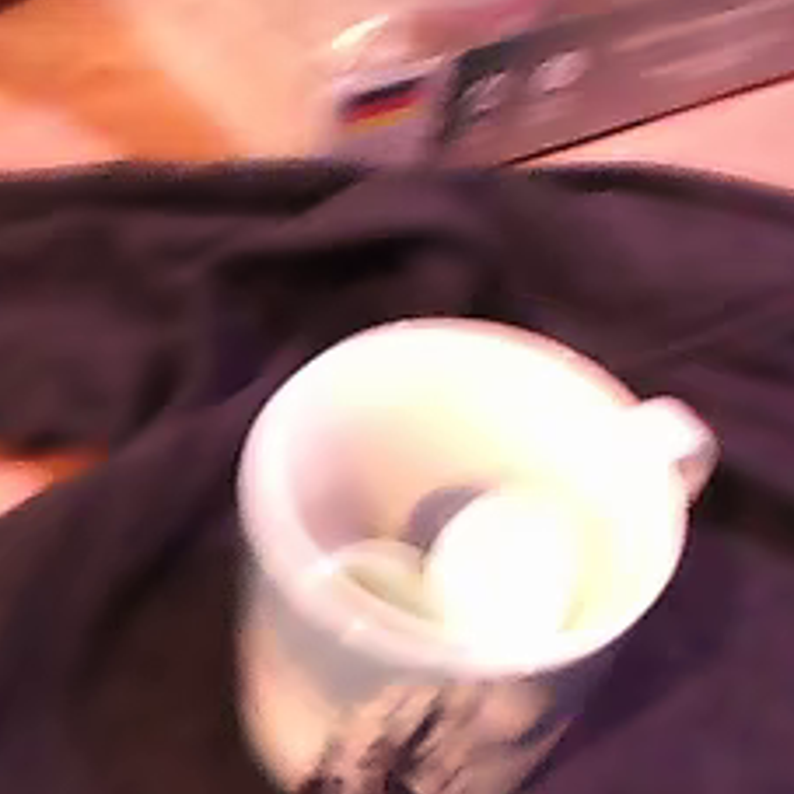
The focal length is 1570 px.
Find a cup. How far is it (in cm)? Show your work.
Position in the image: (410, 417)
Edges: (240, 499), (621, 638)
Size in pixels = sqrt((621 - 240)**2 + (638 - 499)**2) = 406 px
Physical size ~ 7.6 cm
Distance from the camera = focal length * physical size / size in pixels = 1570 * 7.6 / 406 = 29.4 cm
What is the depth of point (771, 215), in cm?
45.1
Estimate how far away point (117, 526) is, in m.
0.360
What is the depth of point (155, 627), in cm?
36.5
